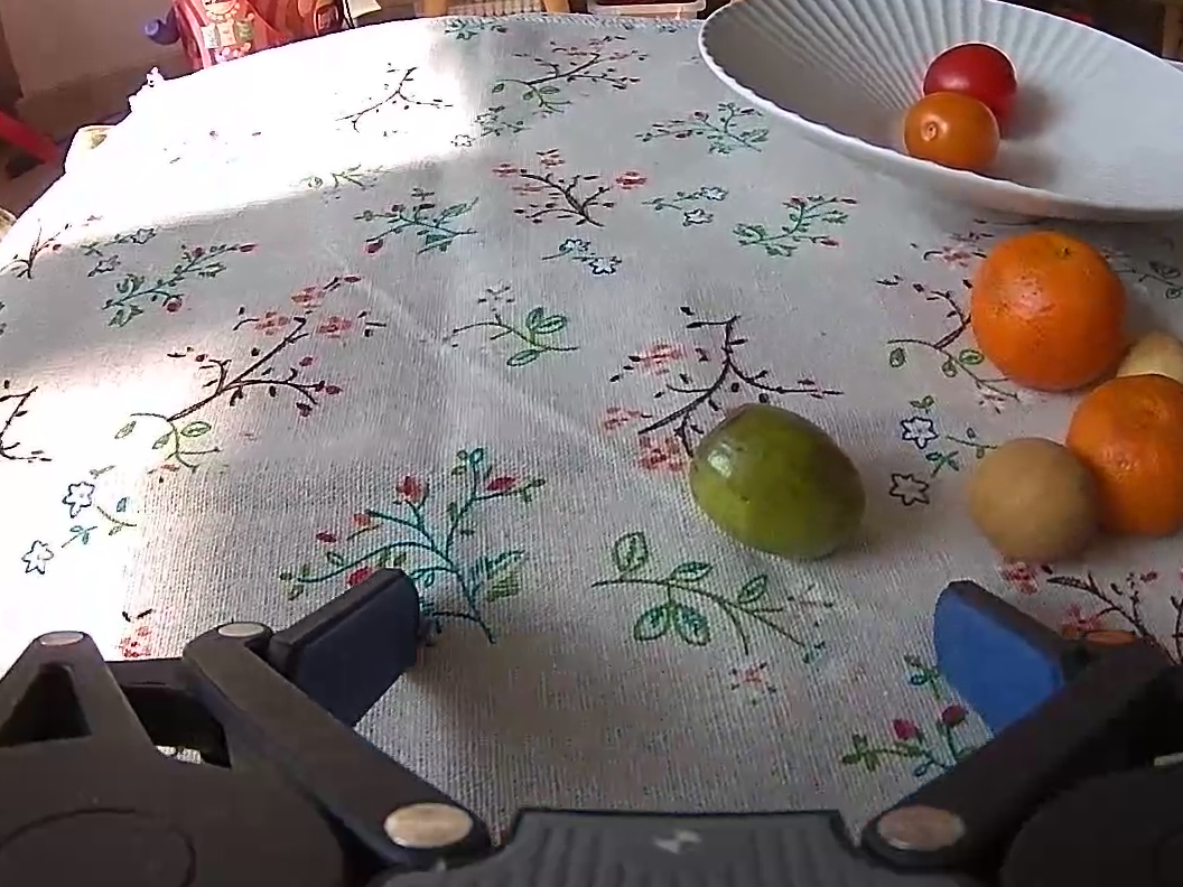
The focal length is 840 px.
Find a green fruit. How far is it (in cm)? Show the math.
Pixel: (778, 482)
Endpoints: (717, 426), (841, 549)
Apparent size = √((841 - 717)² + (549 - 426)²) = 175 px
Physical size ≈ 3.4 cm
Distance from the camera = focal length · physical size / apparent size = 840 · 3.4 / 175 = 16.3 cm
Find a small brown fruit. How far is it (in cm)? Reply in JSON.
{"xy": [1035, 498], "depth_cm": 15.2}
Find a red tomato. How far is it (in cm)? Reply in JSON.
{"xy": [969, 78], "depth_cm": 29.2}
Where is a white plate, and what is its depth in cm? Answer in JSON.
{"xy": [814, 52], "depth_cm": 31.4}
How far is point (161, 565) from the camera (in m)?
0.15
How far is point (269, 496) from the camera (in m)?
0.17
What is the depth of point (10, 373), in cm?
19.0
